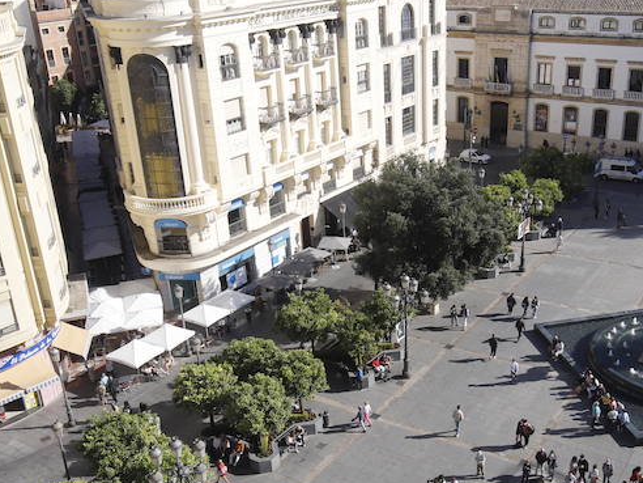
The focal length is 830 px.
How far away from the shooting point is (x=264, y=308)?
4399 cm

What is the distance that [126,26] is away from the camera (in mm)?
38361

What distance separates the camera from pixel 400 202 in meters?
39.0

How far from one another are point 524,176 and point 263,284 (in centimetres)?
2034

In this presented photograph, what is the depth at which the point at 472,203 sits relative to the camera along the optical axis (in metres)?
39.1

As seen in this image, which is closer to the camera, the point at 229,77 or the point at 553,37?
the point at 229,77

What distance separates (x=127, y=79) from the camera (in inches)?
1557

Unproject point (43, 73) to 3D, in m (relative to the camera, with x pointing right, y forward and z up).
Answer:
(-23.60, 75.55, 14.19)

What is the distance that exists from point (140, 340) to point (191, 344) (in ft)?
11.7

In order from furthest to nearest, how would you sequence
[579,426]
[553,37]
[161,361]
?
[553,37], [161,361], [579,426]

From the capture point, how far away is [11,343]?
34.0 metres

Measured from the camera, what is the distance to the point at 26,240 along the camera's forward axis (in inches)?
1365

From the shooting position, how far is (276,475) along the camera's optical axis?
100 ft

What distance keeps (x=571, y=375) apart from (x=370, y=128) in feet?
74.4

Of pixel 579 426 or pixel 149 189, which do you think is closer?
pixel 579 426

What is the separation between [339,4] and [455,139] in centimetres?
2751

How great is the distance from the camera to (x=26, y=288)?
34.5 meters

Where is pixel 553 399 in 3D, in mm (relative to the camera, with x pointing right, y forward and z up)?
(9849, 34099, -6698)

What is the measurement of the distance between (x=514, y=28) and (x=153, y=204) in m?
38.6

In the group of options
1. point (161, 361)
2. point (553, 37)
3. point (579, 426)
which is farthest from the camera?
point (553, 37)

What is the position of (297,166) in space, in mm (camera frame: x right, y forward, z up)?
(-1156, 46272, 3968)

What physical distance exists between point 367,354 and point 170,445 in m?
11.5
